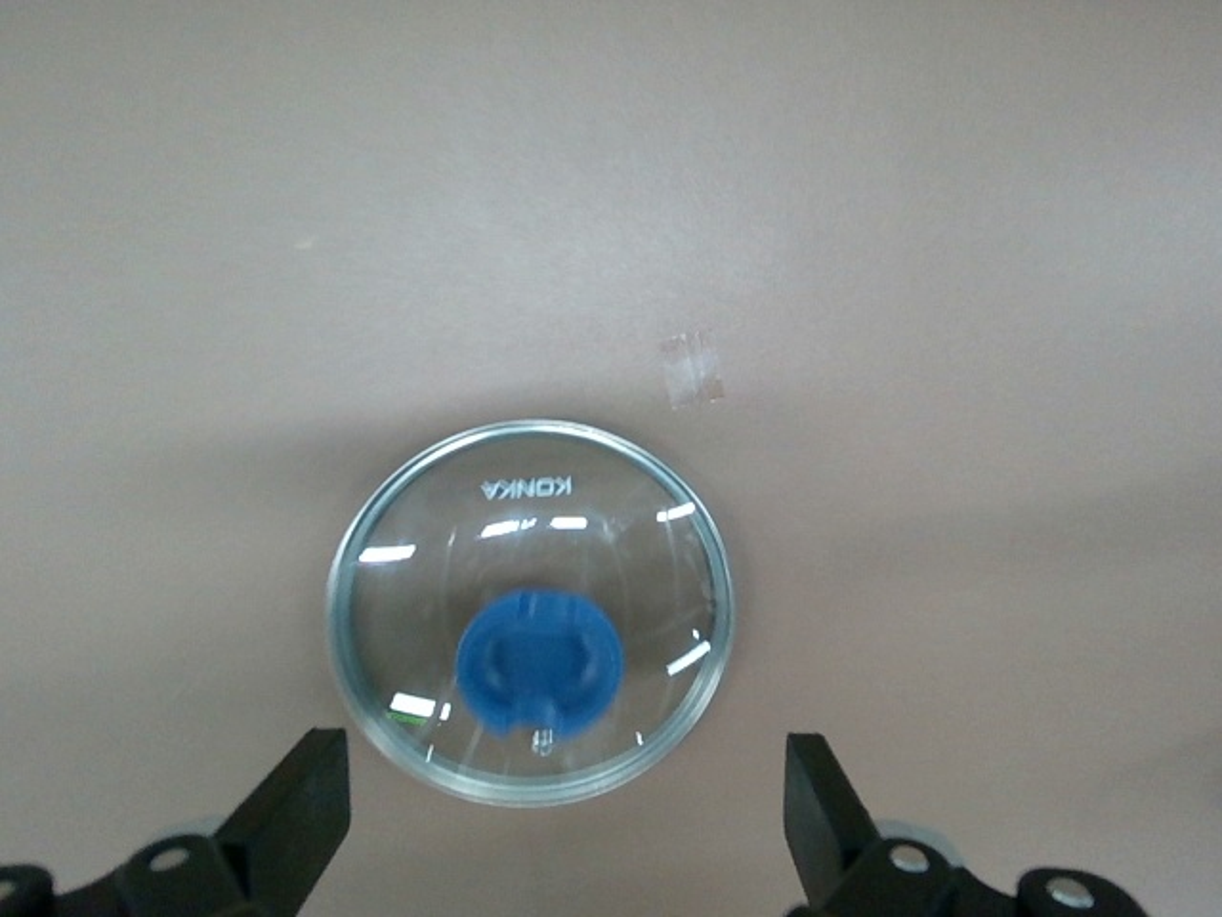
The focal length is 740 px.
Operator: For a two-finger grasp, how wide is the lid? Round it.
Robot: 0.17 m
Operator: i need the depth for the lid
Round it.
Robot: 0.28 m
